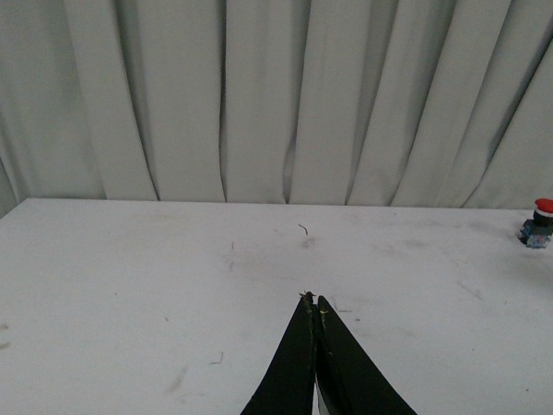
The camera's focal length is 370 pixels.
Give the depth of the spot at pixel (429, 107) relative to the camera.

around 57.2 cm

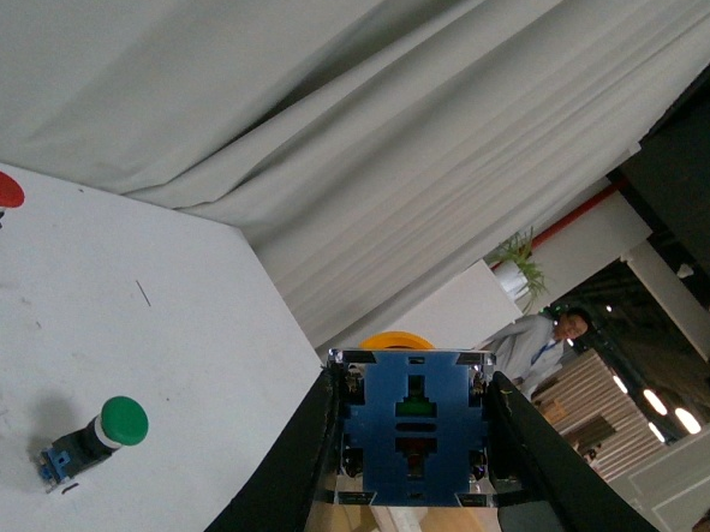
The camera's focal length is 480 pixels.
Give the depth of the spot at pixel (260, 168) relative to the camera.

around 76.9 cm

